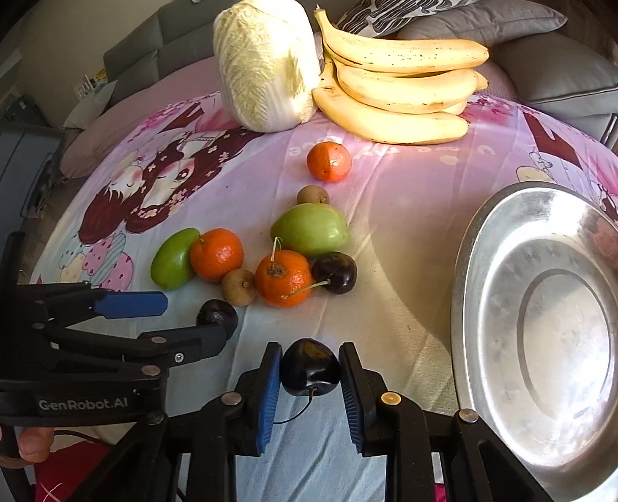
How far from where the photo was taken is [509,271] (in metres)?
0.14

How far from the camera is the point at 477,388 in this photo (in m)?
0.10

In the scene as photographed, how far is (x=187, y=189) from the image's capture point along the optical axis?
272 mm

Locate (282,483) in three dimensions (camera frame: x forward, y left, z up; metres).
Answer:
(0.103, 0.015, -0.131)

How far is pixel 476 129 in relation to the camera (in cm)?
23.6

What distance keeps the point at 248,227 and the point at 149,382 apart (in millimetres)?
160

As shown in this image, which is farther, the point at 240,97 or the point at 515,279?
the point at 240,97

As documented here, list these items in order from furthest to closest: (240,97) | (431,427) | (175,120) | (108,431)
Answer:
(175,120) → (240,97) → (108,431) → (431,427)

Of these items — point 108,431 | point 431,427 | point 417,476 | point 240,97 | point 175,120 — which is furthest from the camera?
point 175,120

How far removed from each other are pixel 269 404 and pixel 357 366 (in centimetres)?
3.8

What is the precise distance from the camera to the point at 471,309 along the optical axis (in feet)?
0.41

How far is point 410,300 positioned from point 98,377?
0.17 metres

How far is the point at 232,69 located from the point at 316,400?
28.9 centimetres

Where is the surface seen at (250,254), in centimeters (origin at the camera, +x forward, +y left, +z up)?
(19.9, 4.5, -0.2)

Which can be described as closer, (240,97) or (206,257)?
(206,257)

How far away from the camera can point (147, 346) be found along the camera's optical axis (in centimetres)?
8.6

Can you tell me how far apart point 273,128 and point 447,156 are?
0.631ft

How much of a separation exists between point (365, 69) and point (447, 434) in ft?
0.95

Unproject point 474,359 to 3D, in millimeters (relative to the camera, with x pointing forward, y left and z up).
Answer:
(113, -92, -57)

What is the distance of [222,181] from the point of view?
258 mm

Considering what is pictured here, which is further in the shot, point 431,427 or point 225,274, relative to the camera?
point 225,274

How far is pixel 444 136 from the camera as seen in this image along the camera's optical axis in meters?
0.23

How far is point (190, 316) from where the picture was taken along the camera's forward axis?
179mm
